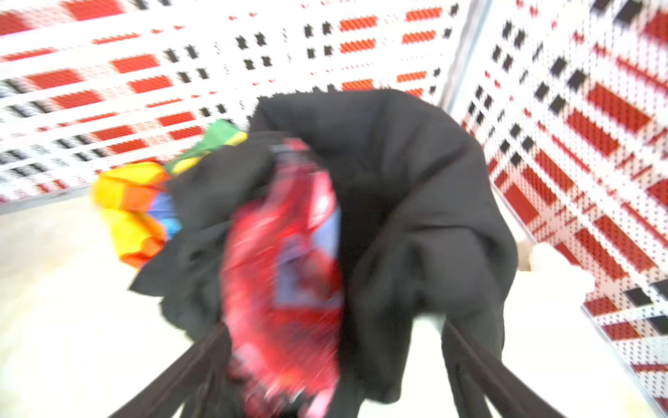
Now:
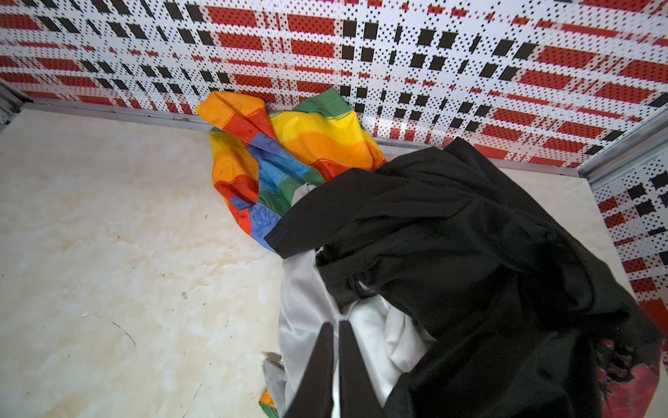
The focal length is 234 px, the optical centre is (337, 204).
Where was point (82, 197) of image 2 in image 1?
out of view
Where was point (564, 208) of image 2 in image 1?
hidden
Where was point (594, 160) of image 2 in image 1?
[439, 97]
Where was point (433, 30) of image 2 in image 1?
[245, 36]
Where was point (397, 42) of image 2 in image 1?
[223, 55]
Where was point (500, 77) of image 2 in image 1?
[326, 56]
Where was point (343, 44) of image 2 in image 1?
[178, 71]
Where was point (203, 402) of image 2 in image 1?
out of view
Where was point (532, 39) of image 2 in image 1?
[326, 18]
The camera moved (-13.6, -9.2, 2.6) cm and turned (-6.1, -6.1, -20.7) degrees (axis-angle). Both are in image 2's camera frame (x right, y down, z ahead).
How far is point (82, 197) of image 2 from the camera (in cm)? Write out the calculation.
Match in image 1: out of view, so can't triangulate
Depth by eye ≈ 38.7 cm
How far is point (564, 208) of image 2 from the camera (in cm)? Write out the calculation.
Match in image 1: hidden, so can't triangulate
Depth by eye ≈ 41.4 cm
